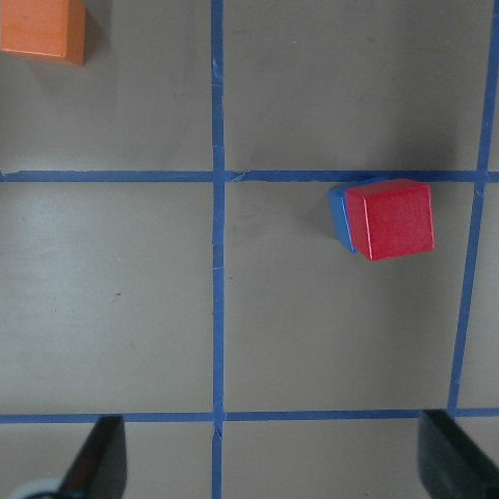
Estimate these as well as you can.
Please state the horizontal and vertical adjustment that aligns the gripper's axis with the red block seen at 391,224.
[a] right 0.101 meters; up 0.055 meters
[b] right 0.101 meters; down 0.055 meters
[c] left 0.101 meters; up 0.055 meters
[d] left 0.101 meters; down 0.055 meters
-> a
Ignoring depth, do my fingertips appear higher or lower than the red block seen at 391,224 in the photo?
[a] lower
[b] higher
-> a
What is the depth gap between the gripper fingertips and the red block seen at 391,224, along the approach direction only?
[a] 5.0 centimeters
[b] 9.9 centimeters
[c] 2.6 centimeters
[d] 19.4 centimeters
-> d
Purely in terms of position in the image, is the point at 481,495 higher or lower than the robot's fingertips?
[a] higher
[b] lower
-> b
